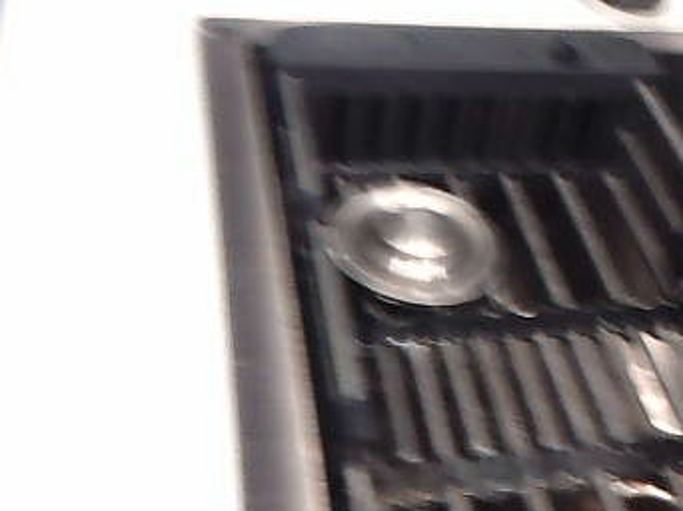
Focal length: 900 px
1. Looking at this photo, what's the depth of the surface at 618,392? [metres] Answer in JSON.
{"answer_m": 0.406}
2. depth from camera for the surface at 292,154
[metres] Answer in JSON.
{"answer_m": 0.414}
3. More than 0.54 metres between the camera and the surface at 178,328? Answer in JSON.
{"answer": false}
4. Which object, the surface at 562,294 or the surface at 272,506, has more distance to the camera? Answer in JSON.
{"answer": "surface at 562,294"}
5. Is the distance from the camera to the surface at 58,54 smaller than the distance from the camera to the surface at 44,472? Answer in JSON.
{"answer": false}
